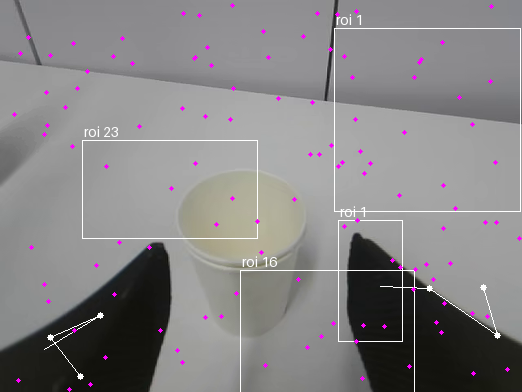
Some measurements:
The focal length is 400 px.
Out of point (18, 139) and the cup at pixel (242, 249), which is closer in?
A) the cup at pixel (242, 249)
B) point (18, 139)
A)
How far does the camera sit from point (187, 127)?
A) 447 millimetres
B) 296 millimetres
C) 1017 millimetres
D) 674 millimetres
A)
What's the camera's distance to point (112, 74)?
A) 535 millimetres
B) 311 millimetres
A)
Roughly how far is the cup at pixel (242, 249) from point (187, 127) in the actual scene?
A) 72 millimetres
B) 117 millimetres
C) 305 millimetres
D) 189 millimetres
D)
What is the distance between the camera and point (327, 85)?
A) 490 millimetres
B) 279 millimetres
A)
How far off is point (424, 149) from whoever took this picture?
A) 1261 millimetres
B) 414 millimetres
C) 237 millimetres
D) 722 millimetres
B)
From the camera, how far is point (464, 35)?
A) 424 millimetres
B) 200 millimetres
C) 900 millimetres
A)
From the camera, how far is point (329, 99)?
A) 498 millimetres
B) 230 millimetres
A)
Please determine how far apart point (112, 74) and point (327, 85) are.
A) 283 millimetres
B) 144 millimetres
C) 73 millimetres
A)
